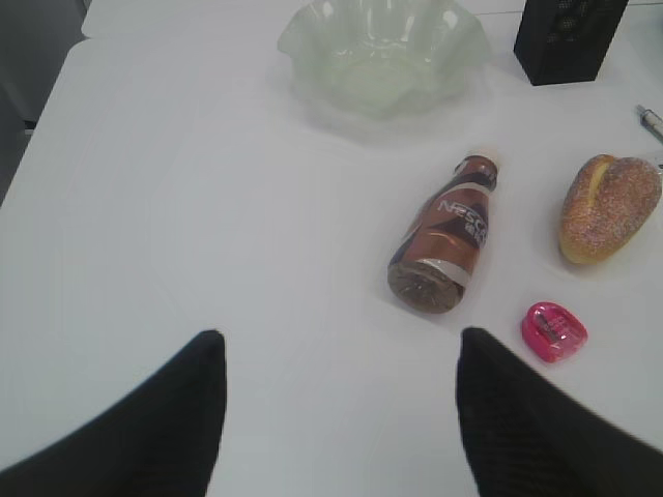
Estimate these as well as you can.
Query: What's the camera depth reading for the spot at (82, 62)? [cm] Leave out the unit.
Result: 61.5
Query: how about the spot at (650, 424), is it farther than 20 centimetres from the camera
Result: Yes.
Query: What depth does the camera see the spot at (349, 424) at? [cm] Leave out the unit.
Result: 34.4
